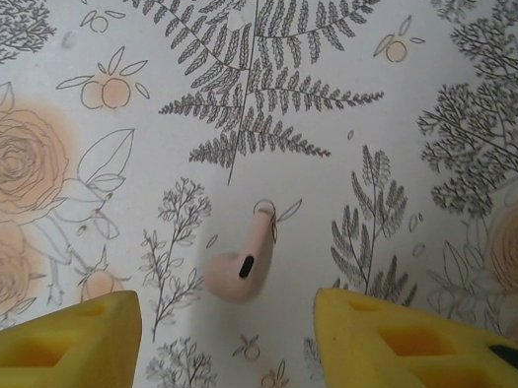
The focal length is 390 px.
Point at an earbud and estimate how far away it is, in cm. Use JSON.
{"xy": [235, 276], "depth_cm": 13.8}
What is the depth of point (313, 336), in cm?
14.0
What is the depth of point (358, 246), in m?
0.139
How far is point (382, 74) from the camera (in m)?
0.136
